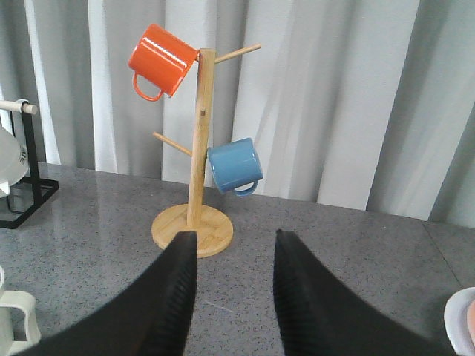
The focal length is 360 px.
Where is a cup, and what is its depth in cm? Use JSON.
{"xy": [162, 58], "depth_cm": 46.0}
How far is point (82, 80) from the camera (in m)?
0.695
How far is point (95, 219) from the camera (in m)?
0.603
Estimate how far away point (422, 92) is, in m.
0.619
